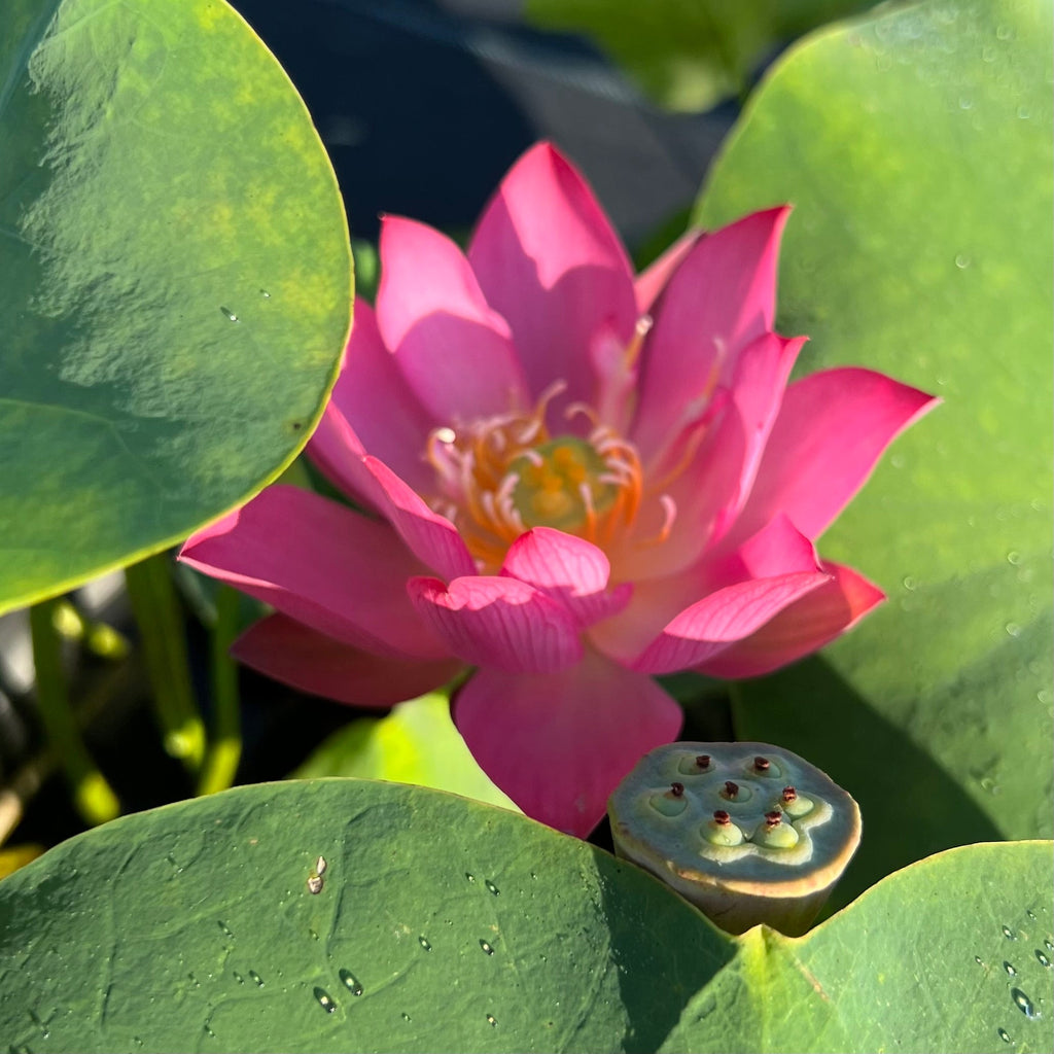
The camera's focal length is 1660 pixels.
Identify whichever of the lotus seed pod at pixel [737, 830] and the green flower center at pixel [562, 485] lies farther from the camera.
a: the green flower center b: the lotus seed pod
a
Width across the lotus seed pod at pixel [737, 830], please.
a: 0.076 m b: 0.165 m c: 0.016 m d: 0.035 m
d
the lotus flower center at pixel [532, 480] how wide
a: 0.063 m b: 0.097 m c: 0.147 m d: 0.042 m
d
What gripper opening do I need for the green flower center at pixel [562, 485]?
a: 0.019 m b: 0.040 m
a
Before the grasp: does the pink lotus flower at pixel [561, 491] fit within a 0.09 m grip aperture?
a: Yes b: No
b
The green stalk at pixel [66, 722]: how wide?
0.007 m
Let me know the depth of the green stalk at pixel [66, 722].
a: 0.335 m b: 0.231 m
a
